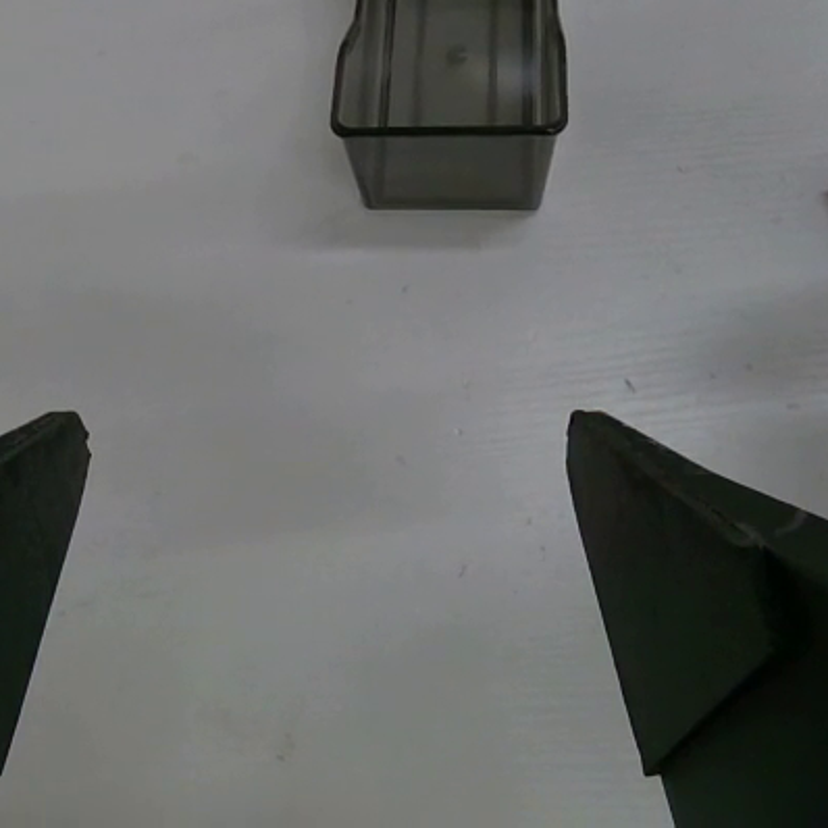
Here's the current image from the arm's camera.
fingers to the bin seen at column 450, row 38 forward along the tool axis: 25 cm.
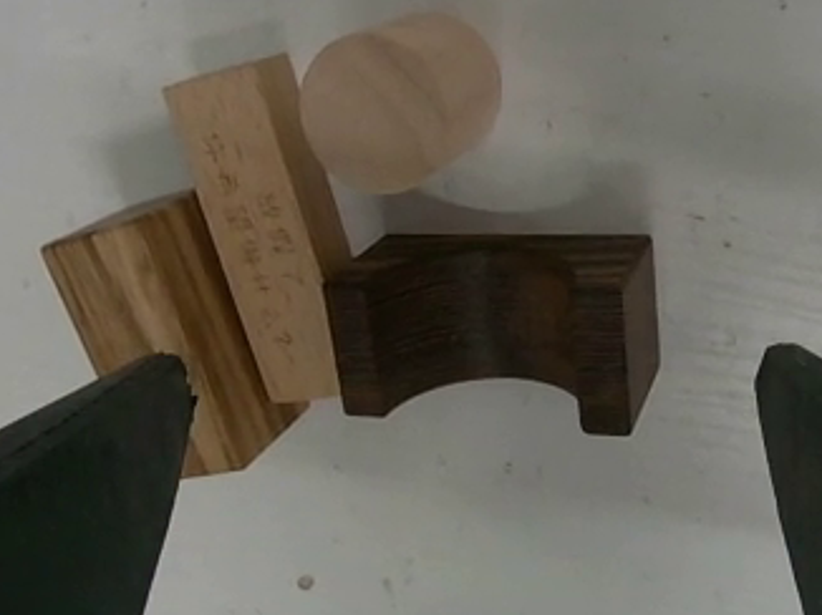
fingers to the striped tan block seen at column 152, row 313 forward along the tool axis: 4 cm.
